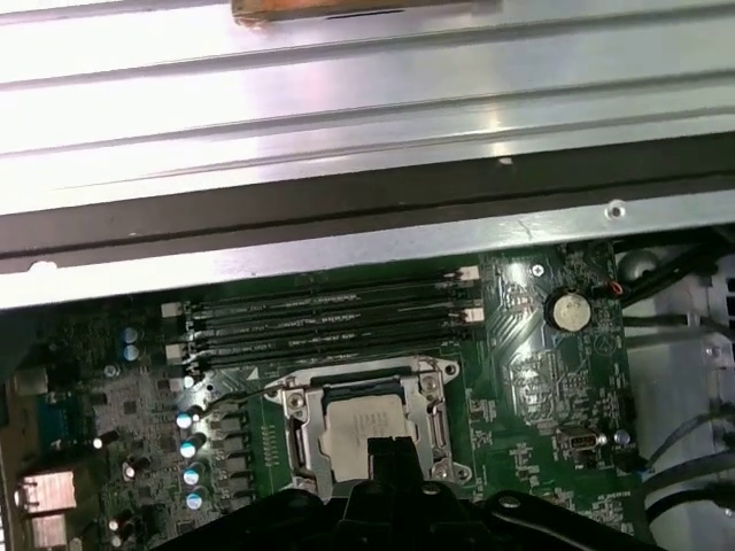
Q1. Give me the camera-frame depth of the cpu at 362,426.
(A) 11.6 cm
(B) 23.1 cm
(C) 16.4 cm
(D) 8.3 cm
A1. B

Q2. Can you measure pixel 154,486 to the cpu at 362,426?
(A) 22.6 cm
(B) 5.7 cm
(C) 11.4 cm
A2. C

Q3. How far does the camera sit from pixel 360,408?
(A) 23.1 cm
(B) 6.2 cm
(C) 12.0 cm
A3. A

